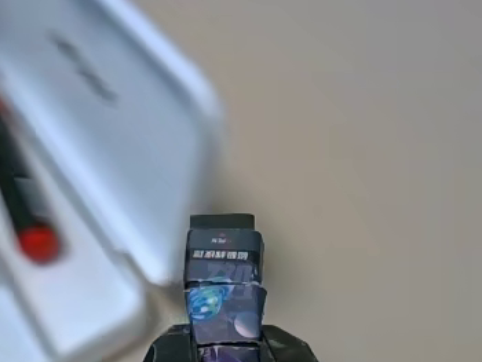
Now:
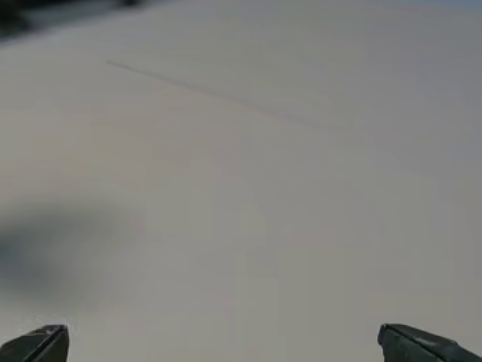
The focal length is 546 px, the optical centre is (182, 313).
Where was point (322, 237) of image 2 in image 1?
out of view
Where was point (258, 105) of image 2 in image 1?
out of view
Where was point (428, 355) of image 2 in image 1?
on the gripper
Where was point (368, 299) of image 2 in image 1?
out of view
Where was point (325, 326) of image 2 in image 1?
[477, 170]
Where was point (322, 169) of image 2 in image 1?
out of view
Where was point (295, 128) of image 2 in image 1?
out of view
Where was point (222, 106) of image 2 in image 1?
out of view
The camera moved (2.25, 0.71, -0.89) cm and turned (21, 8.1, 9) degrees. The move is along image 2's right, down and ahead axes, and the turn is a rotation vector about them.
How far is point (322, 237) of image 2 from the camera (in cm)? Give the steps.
Same point in image 1: out of view, so can't triangulate
Depth ~ 39.4 cm
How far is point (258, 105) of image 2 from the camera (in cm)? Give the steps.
Same point in image 1: out of view, so can't triangulate
Depth ~ 61.2 cm
